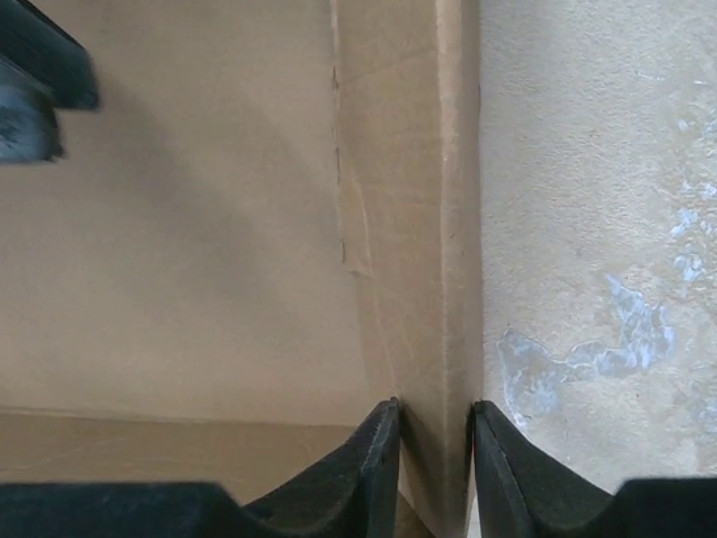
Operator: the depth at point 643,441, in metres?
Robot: 0.172 m from the camera.
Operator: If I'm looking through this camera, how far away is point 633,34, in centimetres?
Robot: Looks like 15.4 cm.
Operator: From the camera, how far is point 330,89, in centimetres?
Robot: Roughly 17.7 cm from the viewpoint.
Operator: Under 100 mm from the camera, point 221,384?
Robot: No.
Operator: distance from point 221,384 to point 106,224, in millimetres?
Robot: It's about 67 mm.
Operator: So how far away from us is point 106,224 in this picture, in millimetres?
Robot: The depth is 208 mm.
